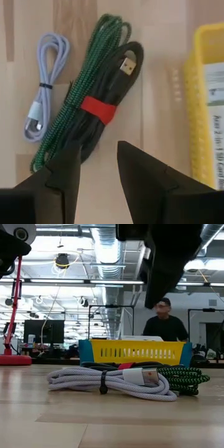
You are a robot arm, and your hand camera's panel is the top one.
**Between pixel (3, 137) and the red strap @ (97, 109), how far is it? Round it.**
0.11 m

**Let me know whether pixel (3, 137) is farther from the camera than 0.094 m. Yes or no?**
Yes

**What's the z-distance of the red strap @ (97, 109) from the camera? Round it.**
0.19 m

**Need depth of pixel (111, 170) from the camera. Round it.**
0.21 m

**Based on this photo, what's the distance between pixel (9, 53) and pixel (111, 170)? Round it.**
0.17 m

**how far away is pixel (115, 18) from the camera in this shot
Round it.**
0.20 m

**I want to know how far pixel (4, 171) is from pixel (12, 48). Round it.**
0.13 m

